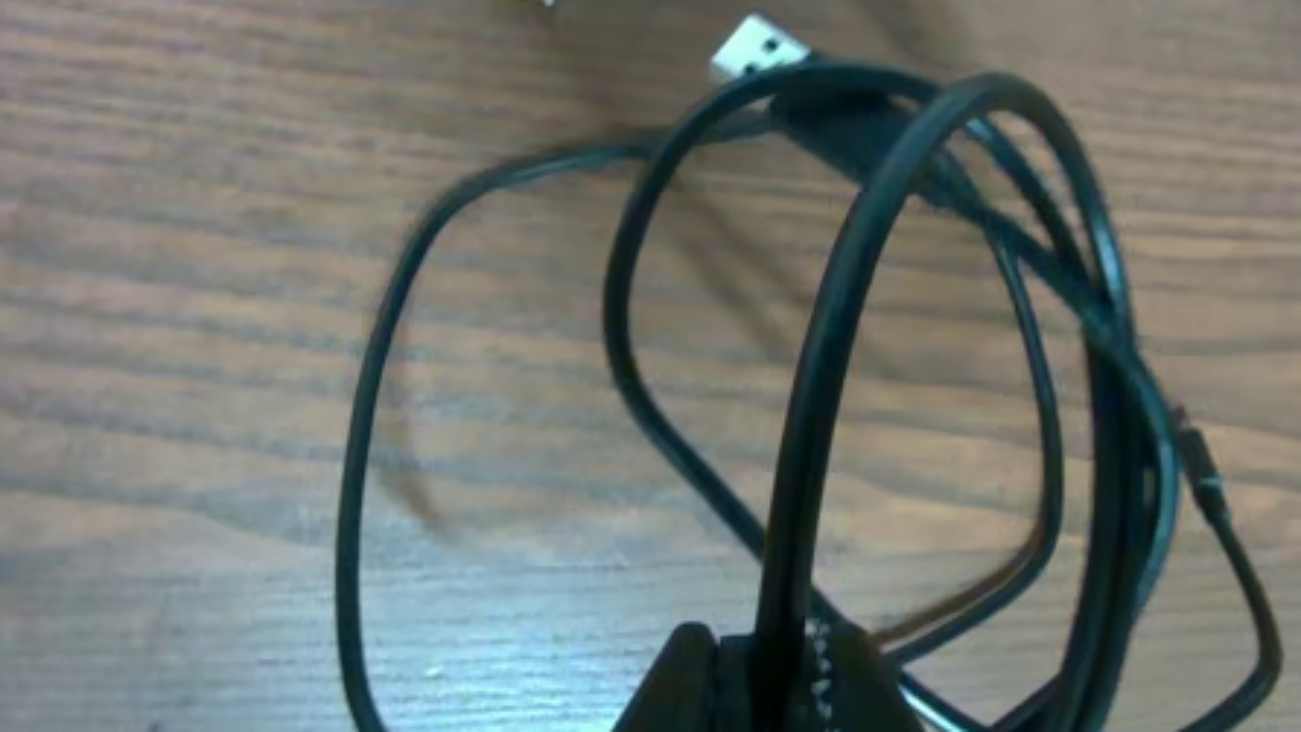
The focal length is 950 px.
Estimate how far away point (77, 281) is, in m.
0.20
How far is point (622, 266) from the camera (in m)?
0.23
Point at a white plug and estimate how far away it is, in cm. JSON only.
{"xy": [759, 48], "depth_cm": 23.5}
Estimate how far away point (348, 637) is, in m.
0.21
